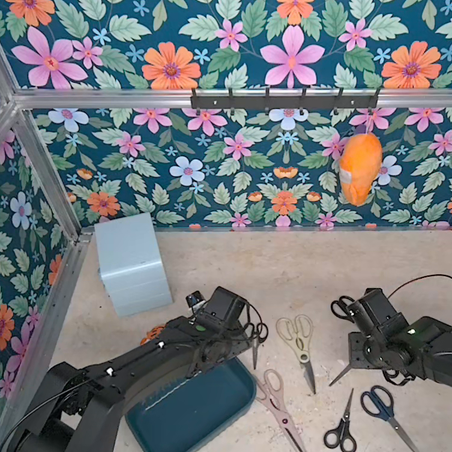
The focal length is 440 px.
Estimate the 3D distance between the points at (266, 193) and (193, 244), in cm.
24.5
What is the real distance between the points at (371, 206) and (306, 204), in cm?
18.1
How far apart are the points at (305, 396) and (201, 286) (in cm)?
38.2
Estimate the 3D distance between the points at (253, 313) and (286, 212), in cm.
32.8
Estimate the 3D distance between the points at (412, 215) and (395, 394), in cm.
54.1
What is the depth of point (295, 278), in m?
1.129
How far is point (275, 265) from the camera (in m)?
1.151
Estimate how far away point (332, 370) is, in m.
0.960
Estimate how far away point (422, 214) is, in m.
1.237
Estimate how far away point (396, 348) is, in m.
0.628
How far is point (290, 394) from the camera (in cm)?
92.7
